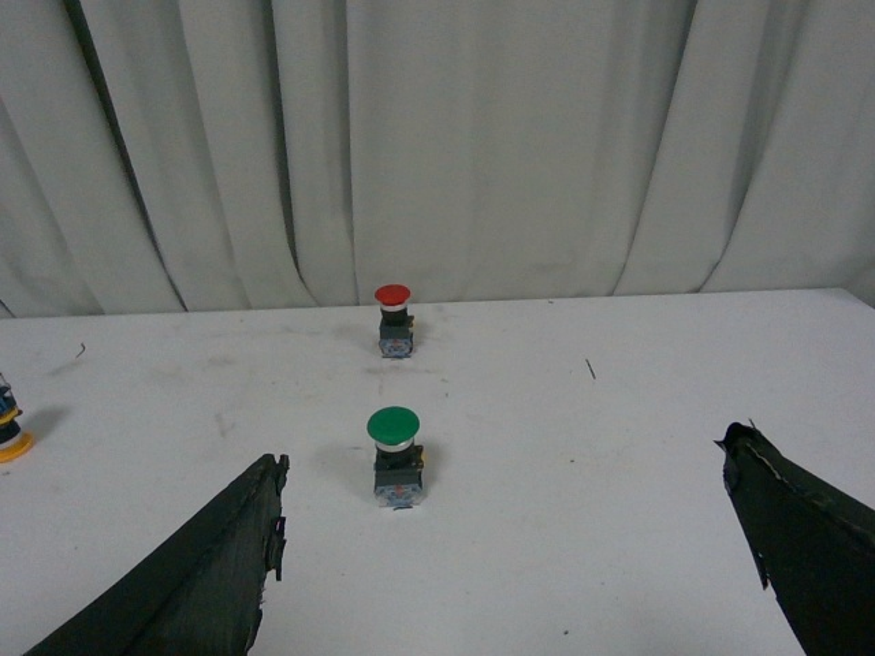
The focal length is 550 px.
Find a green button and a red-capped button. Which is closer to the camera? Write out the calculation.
Green button: at (393, 424), depth: about 39.9 cm
Red-capped button: at (390, 294), depth: about 58.2 cm
Compare the depths: 39.9 < 58.2
Closer to the camera: green button
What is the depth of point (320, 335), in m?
0.66
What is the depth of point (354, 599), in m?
0.36
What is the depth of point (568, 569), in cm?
37.5
